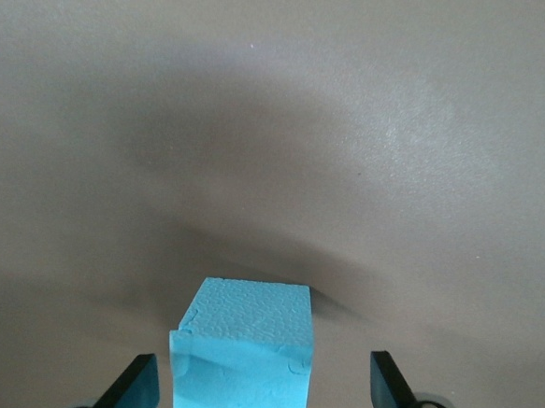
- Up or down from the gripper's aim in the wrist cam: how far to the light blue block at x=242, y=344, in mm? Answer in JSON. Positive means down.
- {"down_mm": -15}
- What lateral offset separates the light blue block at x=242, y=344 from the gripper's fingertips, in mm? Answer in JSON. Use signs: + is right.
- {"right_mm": -8}
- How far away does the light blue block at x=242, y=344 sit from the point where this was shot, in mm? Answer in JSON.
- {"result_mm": 143}
